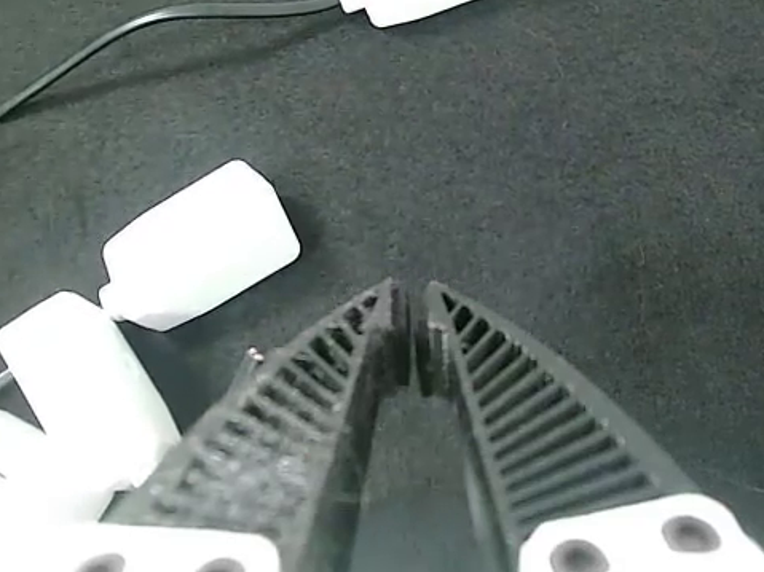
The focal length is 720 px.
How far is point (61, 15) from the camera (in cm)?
26.9
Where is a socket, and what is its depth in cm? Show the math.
Pixel: (201, 244)
Edges: (161, 203), (221, 303)
Size in pixels = √((221 - 161)² + (303 - 203)²) = 117 px
True size ≈ 3.3 cm
Depth = focal length × true size / size in pixels = 720 × 3.3 / 117 = 20.3 cm
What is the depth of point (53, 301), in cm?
18.6
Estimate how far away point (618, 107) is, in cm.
22.4
